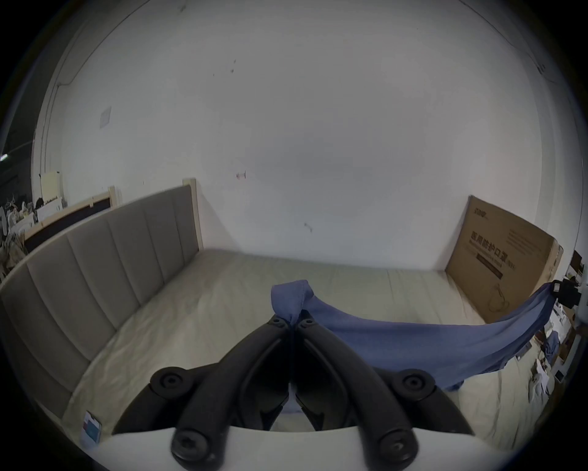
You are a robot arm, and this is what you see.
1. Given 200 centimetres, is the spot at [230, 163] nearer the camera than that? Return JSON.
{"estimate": true}
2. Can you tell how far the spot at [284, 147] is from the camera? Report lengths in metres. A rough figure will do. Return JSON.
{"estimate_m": 0.69}
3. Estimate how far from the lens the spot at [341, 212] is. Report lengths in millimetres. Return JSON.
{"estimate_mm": 781}
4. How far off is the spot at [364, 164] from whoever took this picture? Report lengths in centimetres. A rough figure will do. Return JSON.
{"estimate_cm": 68}
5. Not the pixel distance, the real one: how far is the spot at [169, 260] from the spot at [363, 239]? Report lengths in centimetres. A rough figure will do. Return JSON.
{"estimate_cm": 91}
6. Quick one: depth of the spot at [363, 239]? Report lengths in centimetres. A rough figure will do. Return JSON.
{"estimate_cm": 82}
